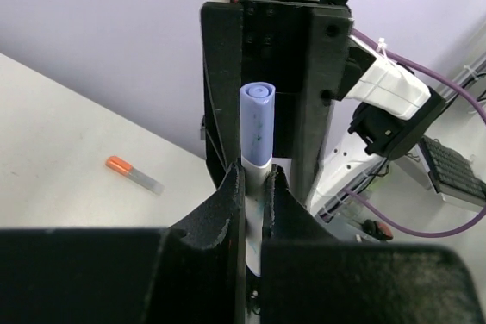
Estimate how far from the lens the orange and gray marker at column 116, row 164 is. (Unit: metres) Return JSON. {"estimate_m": 0.632}
